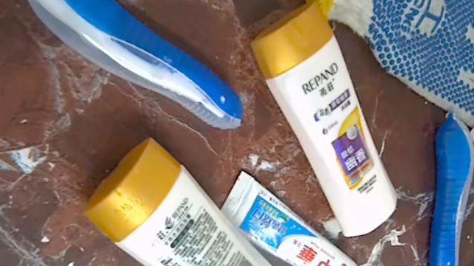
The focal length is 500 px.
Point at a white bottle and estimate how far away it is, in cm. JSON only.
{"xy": [299, 52], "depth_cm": 24.1}
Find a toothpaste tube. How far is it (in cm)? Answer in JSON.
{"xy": [255, 209], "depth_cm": 25.9}
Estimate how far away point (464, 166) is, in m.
0.331
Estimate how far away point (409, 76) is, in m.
0.307
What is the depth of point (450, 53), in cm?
32.5
